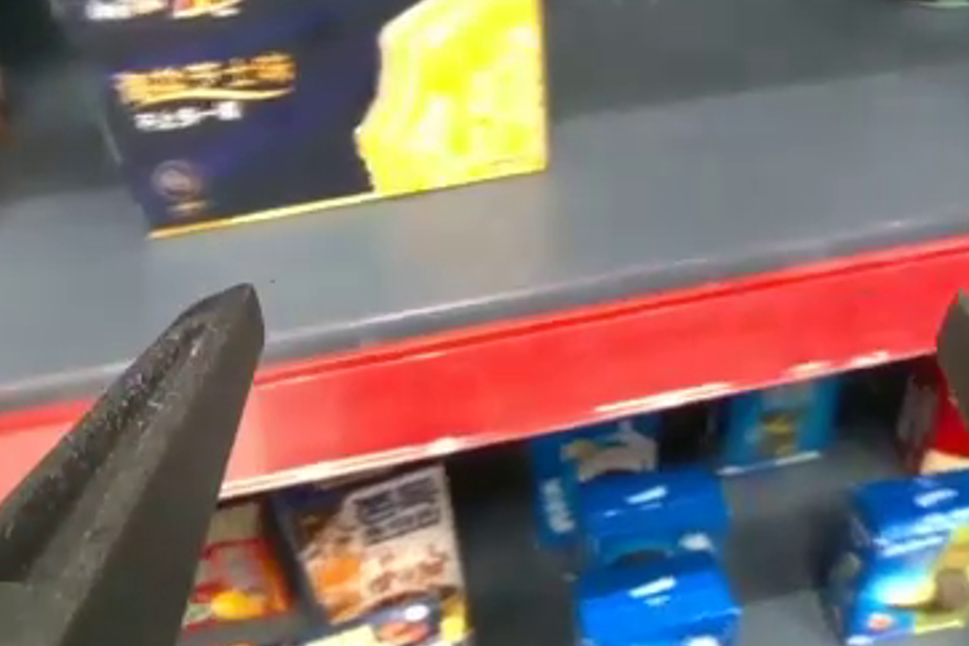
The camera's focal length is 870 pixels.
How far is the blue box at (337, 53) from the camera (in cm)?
29.3
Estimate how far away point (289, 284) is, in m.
0.295
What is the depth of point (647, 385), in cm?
30.2
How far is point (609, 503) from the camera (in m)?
0.590
